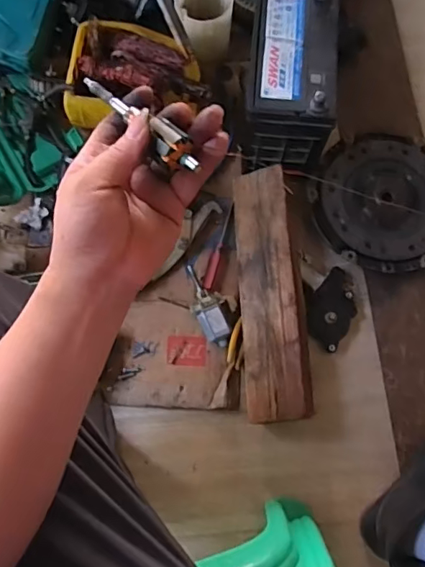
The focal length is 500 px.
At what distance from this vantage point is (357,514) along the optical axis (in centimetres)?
74.7

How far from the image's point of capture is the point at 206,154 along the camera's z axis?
1.099ft

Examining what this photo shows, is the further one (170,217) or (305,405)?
(305,405)

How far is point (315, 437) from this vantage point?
2.527ft

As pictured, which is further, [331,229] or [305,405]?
[331,229]

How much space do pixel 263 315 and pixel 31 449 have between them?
19.41 inches

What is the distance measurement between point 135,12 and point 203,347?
65.2 centimetres

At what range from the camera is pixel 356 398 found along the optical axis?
78.2cm

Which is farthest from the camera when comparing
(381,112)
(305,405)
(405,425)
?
(381,112)

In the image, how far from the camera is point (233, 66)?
953 millimetres

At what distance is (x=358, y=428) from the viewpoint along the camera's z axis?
77.0cm

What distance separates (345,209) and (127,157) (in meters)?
0.585

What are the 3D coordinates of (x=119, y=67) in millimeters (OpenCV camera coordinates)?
(-150, -348, 788)

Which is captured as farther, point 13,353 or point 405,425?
point 405,425

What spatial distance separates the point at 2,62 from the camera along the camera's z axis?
0.870 m

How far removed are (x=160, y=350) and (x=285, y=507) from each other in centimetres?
29.9

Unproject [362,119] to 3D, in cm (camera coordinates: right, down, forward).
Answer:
(26.4, -28.9, 87.4)

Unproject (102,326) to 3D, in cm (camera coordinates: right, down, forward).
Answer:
(-7.2, 2.8, 32.3)

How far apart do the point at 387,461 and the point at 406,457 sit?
33 millimetres

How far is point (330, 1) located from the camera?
0.738 meters

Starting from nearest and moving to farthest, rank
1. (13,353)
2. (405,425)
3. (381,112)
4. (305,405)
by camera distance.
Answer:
(13,353) < (305,405) < (405,425) < (381,112)

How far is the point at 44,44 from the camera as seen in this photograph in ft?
2.851

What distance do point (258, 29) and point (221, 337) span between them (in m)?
0.468
